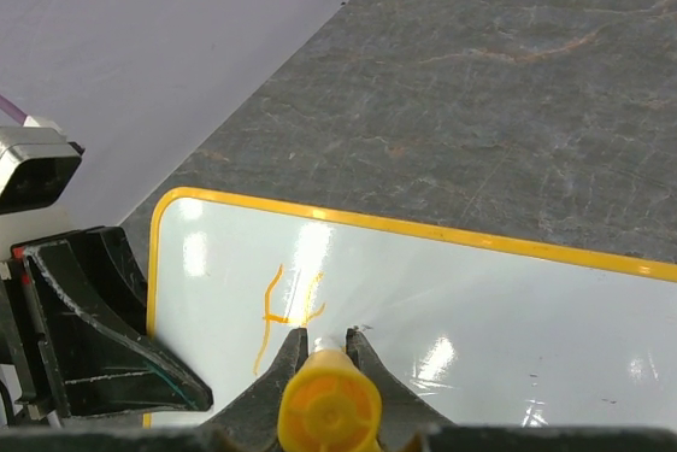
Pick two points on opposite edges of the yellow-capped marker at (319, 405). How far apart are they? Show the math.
Physical span ≈ 1.6 cm
Edges: (283, 393), (378, 425)
Span in the image = √((378 - 283)² + (425 - 393)²) = 100 px
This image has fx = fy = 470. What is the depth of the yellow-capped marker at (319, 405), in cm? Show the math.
Depth = focal length · physical span / span in the image = 470 · 1.6 / 100 = 7.5 cm
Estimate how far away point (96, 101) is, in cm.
58.2
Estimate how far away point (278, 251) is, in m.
0.228
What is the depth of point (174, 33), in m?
0.600
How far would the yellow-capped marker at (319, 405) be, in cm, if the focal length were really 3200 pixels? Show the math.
Depth = focal length · physical span / span in the image = 3200 · 1.6 / 100 = 51.2 cm
